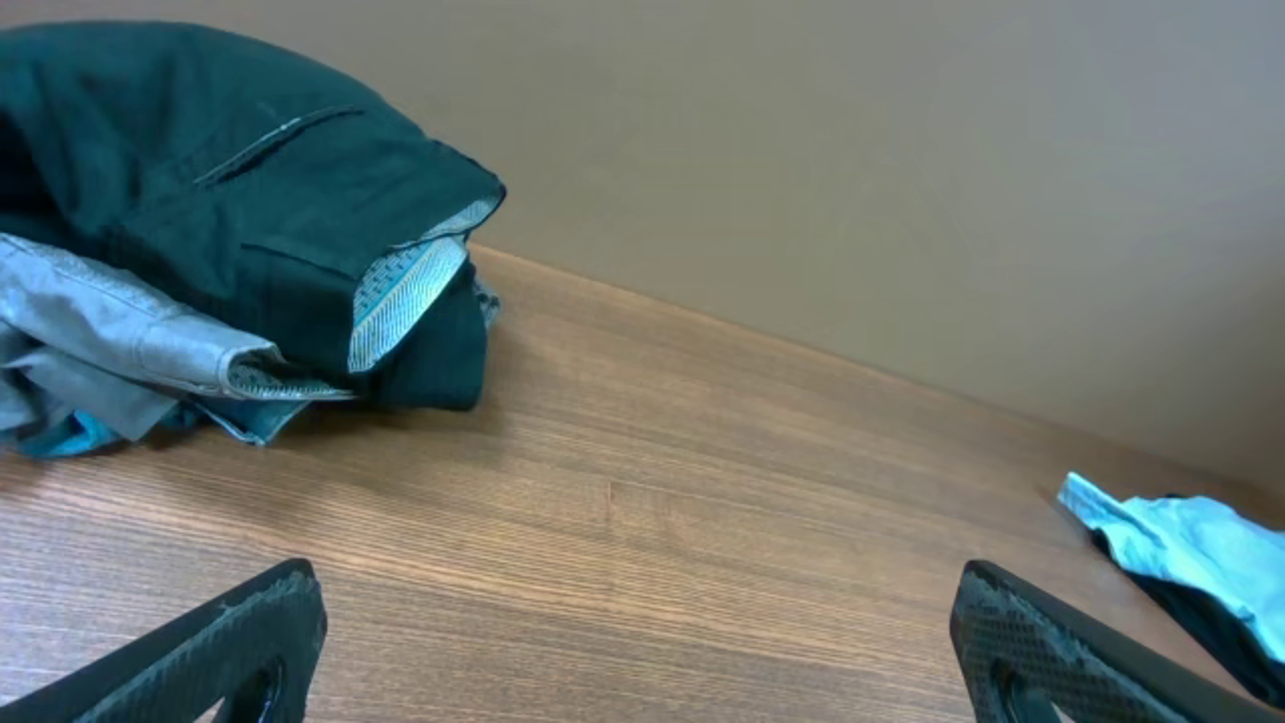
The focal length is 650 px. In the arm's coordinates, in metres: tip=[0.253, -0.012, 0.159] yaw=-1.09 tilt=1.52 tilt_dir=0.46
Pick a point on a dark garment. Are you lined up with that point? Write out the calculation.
Dark garment: pixel (211, 163)
Going straight down, the gripper lands: below the image
Error right in the image ≈ -0.192 m
Error up in the image ≈ 0.244 m
Image right, in the arm's axes = (cos(yaw), sin(yaw)) = (cos(-1.09), sin(-1.09)) = (0.462, -0.887)
Image up, in the arm's axes = (-sin(yaw), cos(yaw)) = (0.887, 0.462)
Move = error right × image right + error up × image up = -0.192 × (0.462, -0.887) + 0.244 × (0.887, 0.462) = (0.128, 0.283) m
Goal = tip + move = (0.253, -0.012) + (0.128, 0.283) = (0.381, 0.271) m
Length of the move = √(0.128² + 0.283²) = 0.311 m
Lined up (within 0.02 m)? 0.311 ≥ 0.02, so no
